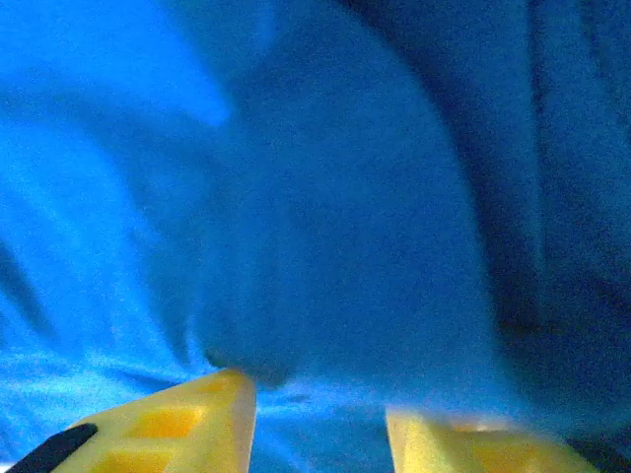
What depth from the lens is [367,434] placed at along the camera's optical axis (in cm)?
11.1

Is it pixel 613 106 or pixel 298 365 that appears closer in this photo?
pixel 613 106

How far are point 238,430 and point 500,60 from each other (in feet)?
0.267

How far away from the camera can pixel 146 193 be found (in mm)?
104

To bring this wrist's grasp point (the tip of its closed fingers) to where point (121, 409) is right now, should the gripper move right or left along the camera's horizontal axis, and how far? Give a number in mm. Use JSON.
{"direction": "left", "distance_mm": 37}

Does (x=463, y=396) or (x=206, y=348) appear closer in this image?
(x=463, y=396)

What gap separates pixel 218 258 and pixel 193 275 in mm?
11

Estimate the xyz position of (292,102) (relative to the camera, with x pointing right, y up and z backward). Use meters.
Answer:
(-0.005, 0.027, -0.078)

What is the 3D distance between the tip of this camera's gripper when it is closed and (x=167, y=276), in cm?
5.3

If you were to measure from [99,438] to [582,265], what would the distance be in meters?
0.086

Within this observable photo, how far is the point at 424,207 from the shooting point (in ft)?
0.244

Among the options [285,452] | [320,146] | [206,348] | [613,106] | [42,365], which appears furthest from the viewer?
[42,365]

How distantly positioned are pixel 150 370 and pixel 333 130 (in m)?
0.094

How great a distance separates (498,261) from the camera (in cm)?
7.3

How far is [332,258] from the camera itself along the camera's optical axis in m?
0.085

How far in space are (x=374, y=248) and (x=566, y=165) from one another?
0.122 feet

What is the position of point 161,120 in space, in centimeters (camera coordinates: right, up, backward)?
(-3.8, 2.9, -9.4)

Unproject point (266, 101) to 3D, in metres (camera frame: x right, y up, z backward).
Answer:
(-0.010, 0.028, -0.080)

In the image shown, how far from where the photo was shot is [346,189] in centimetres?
8.0

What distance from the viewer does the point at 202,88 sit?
8.5 centimetres

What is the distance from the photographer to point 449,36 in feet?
0.203

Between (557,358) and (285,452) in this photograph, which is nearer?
(557,358)

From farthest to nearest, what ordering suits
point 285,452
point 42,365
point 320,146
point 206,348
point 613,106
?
point 42,365
point 285,452
point 206,348
point 320,146
point 613,106

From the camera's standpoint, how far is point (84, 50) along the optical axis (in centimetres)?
9.3

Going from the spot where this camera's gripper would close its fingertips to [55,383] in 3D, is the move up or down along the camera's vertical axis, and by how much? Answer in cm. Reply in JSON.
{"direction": "down", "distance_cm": 2.8}

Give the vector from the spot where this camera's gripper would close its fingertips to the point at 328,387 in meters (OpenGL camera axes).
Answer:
(0.002, 0.001, 0.006)

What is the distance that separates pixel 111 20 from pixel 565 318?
0.372ft
